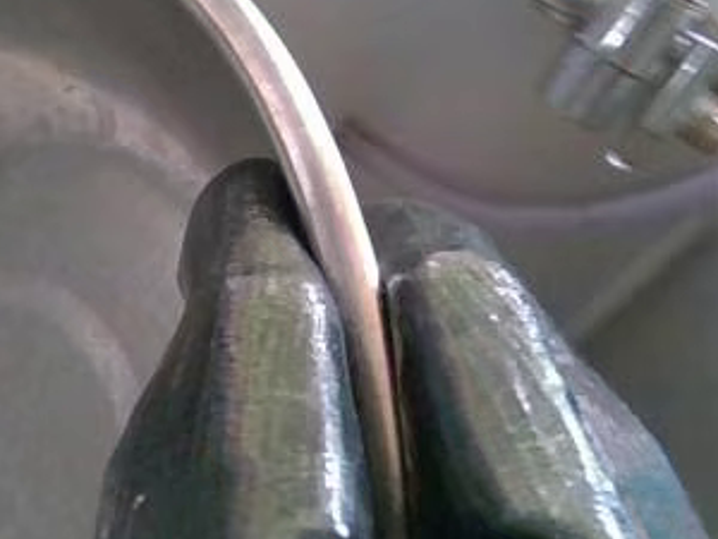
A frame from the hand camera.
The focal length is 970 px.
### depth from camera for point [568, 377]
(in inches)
Around 2.7 inches.

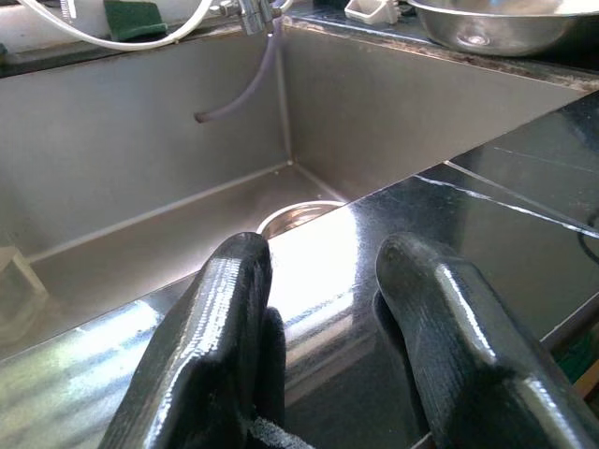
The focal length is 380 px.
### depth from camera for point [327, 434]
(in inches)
Around 3.0 inches.

